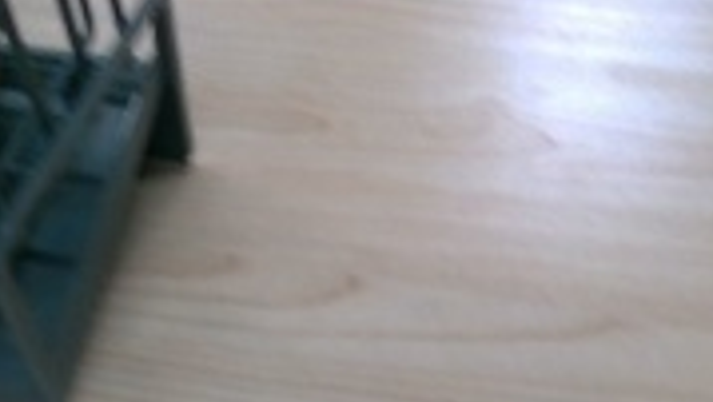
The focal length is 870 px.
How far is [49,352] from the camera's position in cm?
19.0

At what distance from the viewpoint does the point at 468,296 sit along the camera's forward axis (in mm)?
222

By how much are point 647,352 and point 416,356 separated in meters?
0.055

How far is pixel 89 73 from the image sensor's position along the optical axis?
0.221 meters

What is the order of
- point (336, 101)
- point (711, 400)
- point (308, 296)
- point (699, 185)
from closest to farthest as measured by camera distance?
point (711, 400) < point (308, 296) < point (699, 185) < point (336, 101)

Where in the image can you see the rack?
(21, 256)

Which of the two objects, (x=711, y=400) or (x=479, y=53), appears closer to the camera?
(x=711, y=400)

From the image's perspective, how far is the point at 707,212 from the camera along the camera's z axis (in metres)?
0.242

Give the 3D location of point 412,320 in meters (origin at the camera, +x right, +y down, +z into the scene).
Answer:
(0.014, 0.030, 0.218)

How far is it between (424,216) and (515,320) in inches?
1.61

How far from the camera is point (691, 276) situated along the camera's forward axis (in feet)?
0.744

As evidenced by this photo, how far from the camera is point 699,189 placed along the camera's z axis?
9.78 inches

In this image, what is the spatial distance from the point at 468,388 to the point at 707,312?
64mm

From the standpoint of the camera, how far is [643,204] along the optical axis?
0.245 metres

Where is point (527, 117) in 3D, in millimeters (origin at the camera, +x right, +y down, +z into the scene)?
(51, -24, 270)

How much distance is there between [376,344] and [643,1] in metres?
0.166

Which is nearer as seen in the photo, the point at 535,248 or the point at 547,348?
the point at 547,348

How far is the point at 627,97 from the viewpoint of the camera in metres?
0.275
